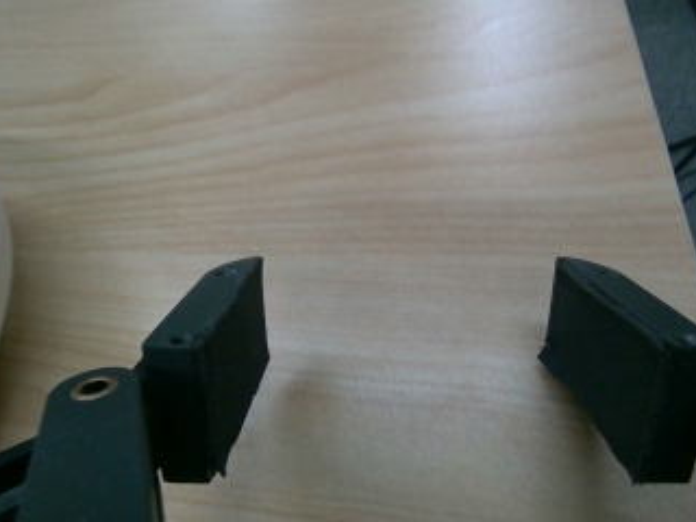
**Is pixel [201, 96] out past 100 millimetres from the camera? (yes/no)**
Yes

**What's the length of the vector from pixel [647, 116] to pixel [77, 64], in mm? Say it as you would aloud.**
Two hundred twenty-six millimetres

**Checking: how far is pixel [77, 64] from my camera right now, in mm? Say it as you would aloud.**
Two hundred twelve millimetres

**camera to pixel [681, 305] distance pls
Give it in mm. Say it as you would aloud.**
One hundred six millimetres

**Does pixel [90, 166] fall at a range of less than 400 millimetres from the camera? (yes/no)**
Yes

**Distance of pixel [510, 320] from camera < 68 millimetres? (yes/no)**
No

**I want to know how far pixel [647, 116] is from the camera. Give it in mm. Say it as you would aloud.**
One hundred thirty-nine millimetres

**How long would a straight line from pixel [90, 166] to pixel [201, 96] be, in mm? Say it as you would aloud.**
Forty-eight millimetres

